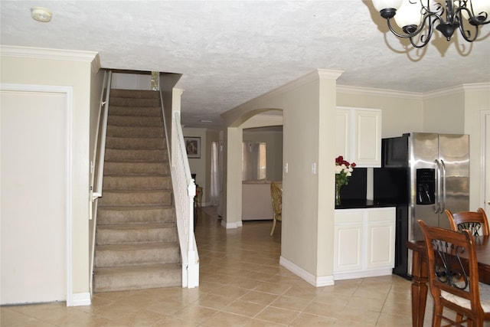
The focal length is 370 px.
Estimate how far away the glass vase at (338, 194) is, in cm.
453.1
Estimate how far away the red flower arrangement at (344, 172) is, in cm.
443.4
